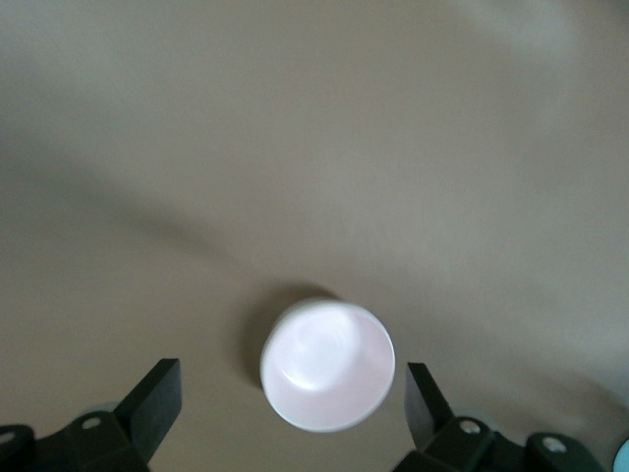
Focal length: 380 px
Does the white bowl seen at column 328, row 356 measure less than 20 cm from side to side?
yes
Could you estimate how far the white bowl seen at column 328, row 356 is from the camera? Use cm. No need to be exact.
approx. 35 cm
